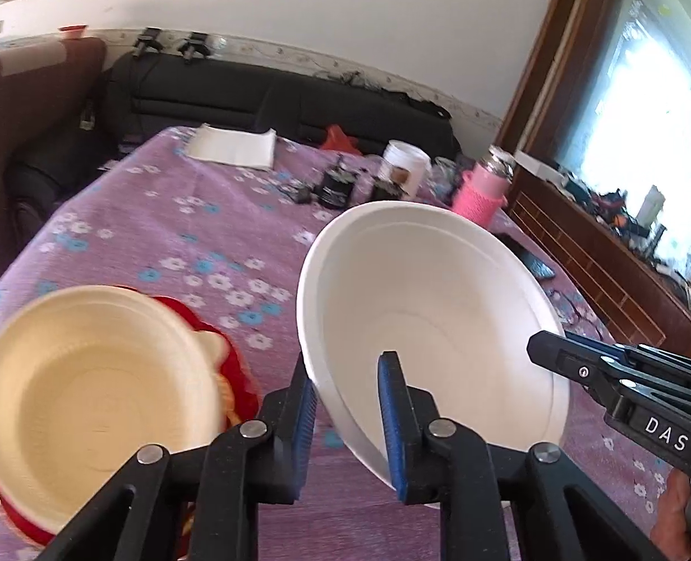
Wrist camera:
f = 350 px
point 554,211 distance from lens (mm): 1210
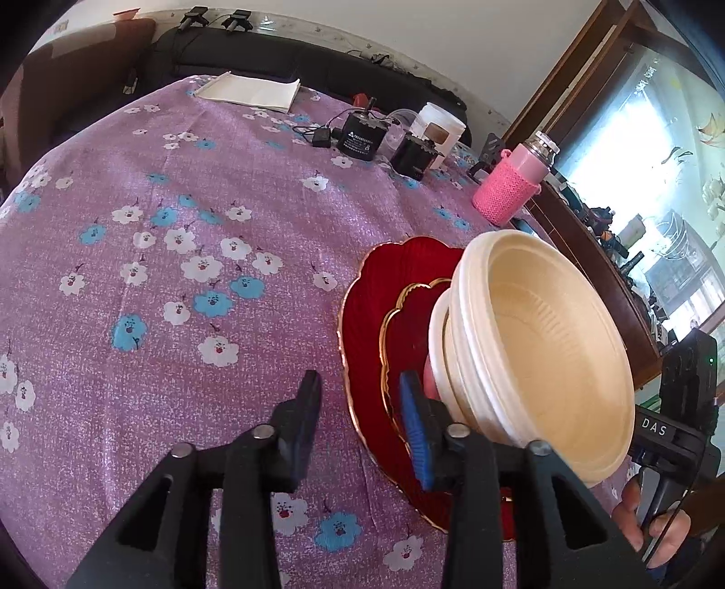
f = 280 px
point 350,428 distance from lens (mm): 138
